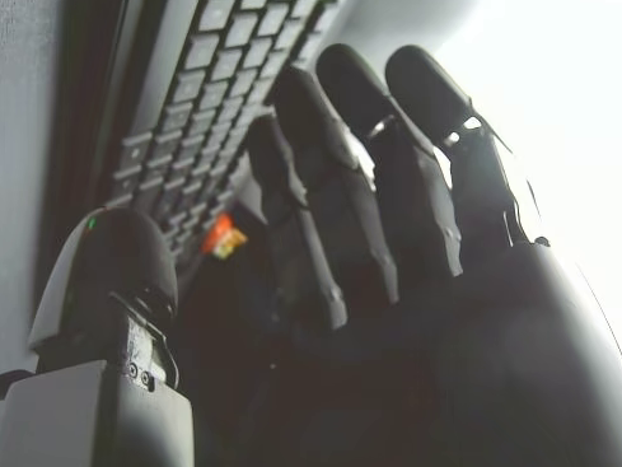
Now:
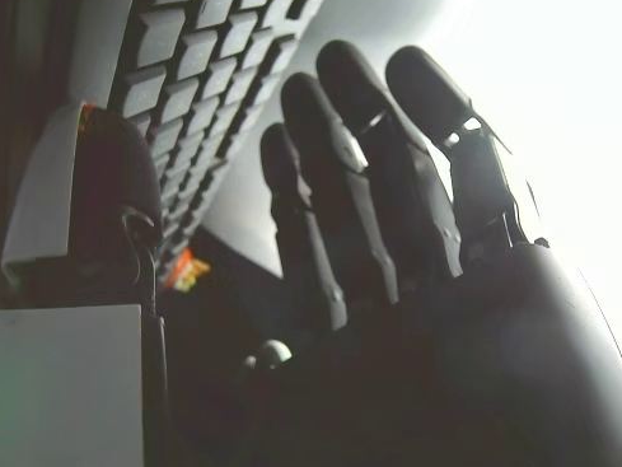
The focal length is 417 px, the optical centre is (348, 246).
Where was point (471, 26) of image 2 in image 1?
[501, 23]
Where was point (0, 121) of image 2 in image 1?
[119, 5]
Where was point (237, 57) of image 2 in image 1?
[288, 4]
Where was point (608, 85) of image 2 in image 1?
out of view
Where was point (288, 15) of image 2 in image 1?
out of view
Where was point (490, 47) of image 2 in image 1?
[518, 43]
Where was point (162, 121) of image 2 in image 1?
[225, 42]
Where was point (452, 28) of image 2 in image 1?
[483, 25]
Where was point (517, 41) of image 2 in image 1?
[543, 38]
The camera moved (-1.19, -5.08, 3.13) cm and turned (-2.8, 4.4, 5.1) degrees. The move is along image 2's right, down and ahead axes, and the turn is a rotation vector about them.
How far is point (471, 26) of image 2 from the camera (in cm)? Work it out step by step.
In image 1: (501, 23)
Lens distortion: small
Without the rotation = (501, 23) rotated by (2.8, -4.4, -5.1) degrees = (448, -10)
Parallax in y = -10 - 26 = -36 px
Pixels from centre = -10 - 246 = -256 px
Depth = (focal length * move down - pixels from centre * move ahead) / parallax = (417 * (-5.08) - (-256) * 3.13) / (-36) = (-2118.36 - (-801.28)) / (-36) = -1317.08 / (-36) = 36.6 cm
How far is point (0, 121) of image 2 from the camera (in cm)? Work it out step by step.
In image 1: (119, 5)
Lens distortion: small
Without the rotation = (119, 5) rotated by (2.8, -4.4, -5.1) degrees = (44, -11)
Parallax in y = -11 - 121 = -132 px
Pixels from centre = -11 - 246 = -257 px
Depth = (focal length * move down - pixels from centre * move ahead) / parallax = (417 * (-5.08) - (-257) * 3.13) / (-132) = (-2118.36 - (-804.41)) / (-132) = -1313.95 / (-132) = 10.0 cm
